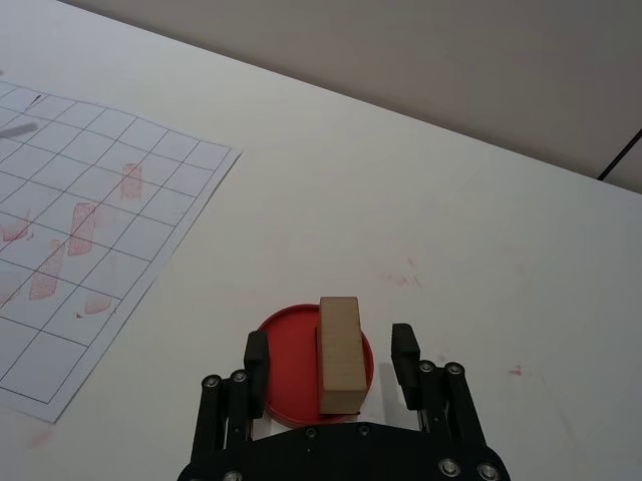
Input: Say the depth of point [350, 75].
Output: 0.385 m
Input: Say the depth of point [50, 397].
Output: 0.194 m
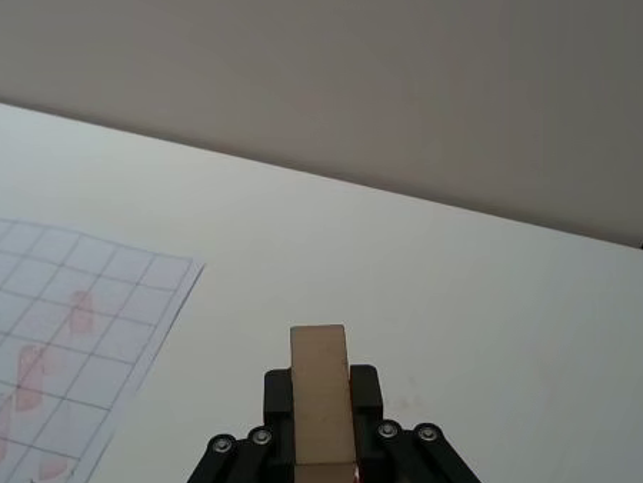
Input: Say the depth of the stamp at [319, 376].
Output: 0.162 m
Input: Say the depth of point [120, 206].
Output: 0.402 m
